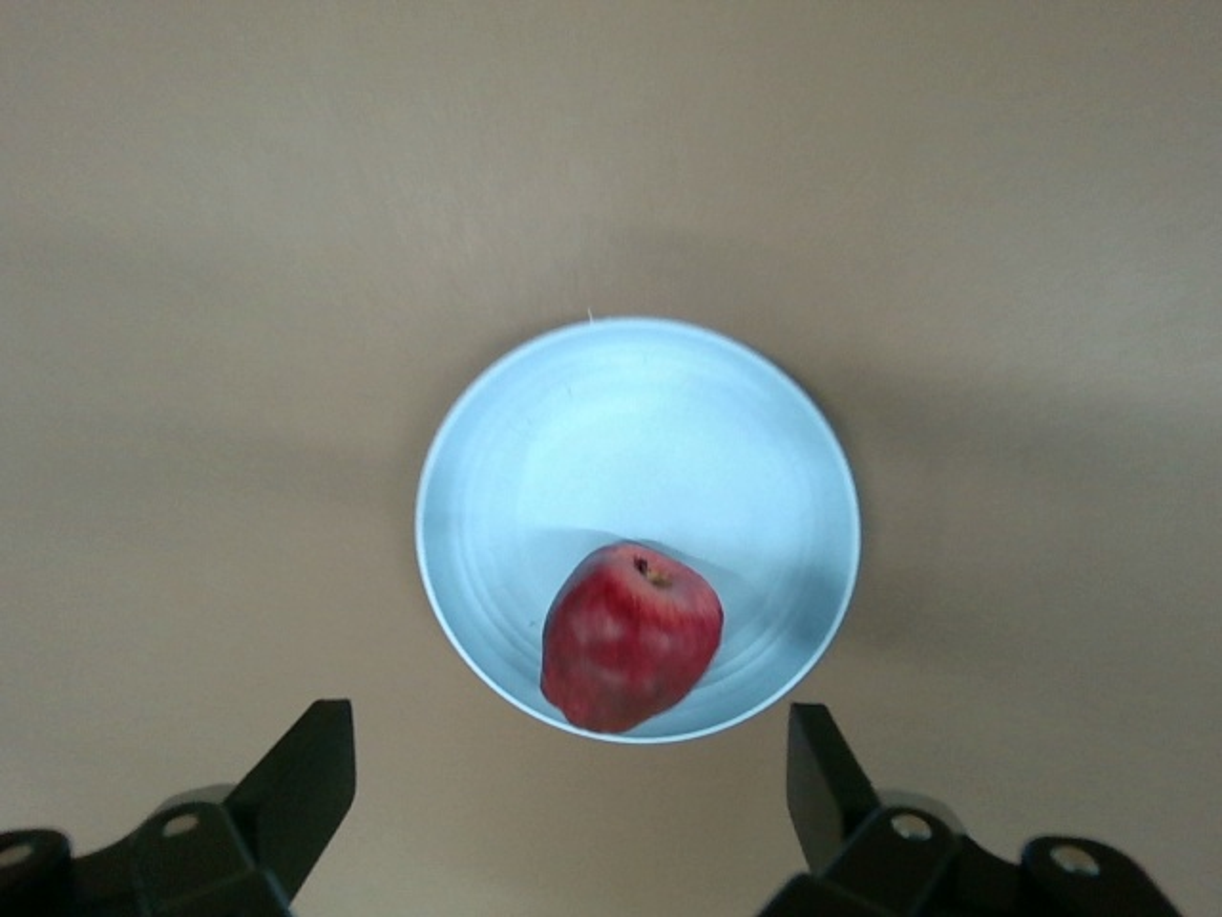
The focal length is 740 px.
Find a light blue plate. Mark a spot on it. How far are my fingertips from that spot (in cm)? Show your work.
Where the fingertips would meet: at (570, 746), depth ~ 16.4 cm
Light blue plate: at (632, 440), depth ~ 34.3 cm
Forward = object depth - fingertip depth = 34.3 - 16.4 = 17.9 cm
Right of the fingertips ~ 1.8 cm
Down from the fingertips ~ -7.4 cm
Straight-line distance = sqrt(forward**2 + right**2 + down**2) = sqrt(17.9**2 + 1.8**2 + (-7.4)**2) = 19.5 cm
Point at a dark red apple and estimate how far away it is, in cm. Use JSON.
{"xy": [632, 637], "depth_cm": 31.0}
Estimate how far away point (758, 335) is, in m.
0.34
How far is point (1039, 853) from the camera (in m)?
0.10
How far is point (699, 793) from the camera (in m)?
0.39
